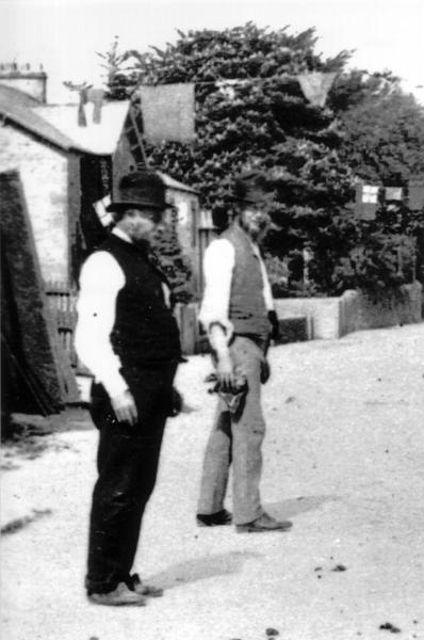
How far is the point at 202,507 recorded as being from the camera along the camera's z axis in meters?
5.53

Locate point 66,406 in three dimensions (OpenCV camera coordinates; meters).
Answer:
(-1.03, 0.61, 8.56)

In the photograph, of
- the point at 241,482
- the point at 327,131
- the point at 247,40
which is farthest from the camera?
the point at 327,131

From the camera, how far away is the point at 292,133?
538 inches

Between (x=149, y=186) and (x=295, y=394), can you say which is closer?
(x=149, y=186)

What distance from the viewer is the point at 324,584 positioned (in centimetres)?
452

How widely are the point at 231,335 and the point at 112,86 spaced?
3.52 meters

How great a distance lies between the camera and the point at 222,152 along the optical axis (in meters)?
11.2

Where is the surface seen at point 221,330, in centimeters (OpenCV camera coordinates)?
(4, 4, 531)

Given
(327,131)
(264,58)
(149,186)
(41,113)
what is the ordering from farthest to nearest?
(41,113) → (327,131) → (264,58) → (149,186)

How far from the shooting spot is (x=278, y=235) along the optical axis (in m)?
12.9

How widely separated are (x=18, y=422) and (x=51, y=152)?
794 centimetres

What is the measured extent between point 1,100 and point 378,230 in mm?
6775

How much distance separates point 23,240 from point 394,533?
3632 mm

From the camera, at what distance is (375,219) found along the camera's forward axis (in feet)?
54.1

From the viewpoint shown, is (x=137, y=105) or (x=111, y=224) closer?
(x=111, y=224)

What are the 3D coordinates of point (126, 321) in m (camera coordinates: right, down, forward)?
(-0.29, 0.01, 4.07)

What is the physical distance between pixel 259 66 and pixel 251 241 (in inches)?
187

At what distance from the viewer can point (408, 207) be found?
18406 millimetres

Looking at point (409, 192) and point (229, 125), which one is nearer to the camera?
point (229, 125)

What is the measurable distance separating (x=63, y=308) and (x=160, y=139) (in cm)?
178

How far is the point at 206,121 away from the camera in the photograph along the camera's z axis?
1093 centimetres

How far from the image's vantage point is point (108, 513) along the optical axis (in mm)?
4148
